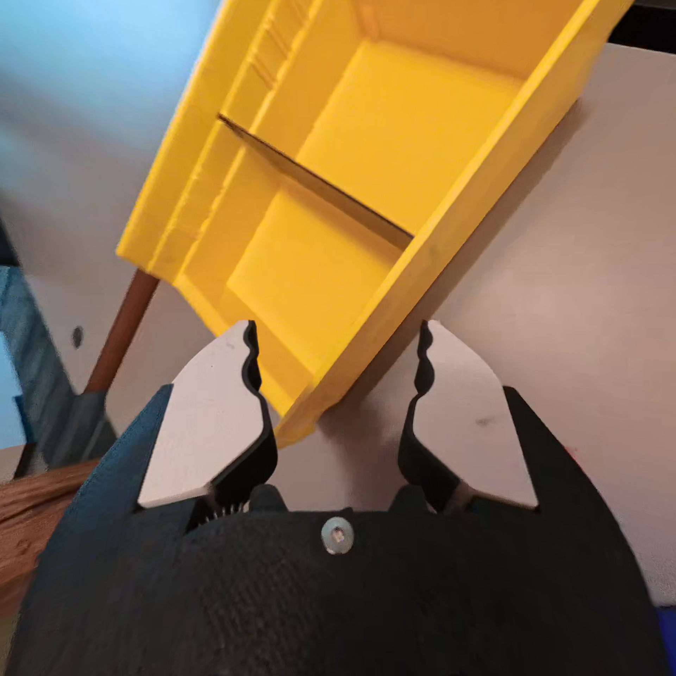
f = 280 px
Input: Tell me: pixel (553, 473) or pixel (286, 264), which is nearer the camera?
Output: pixel (553, 473)
Input: I want to know how far pixel (446, 67) is from the camera. A rough figure will do.
Output: 21 cm
Input: Could you check which is nearer to the camera, pixel (299, 71) or pixel (607, 96)?
Output: pixel (607, 96)
Input: How far into the scene is pixel (293, 87), counting from the camera? A rough figure will do.
Output: 24 cm
Input: How far into the scene is pixel (306, 308), counting from the camera? A rough figure will do.
Output: 27 cm
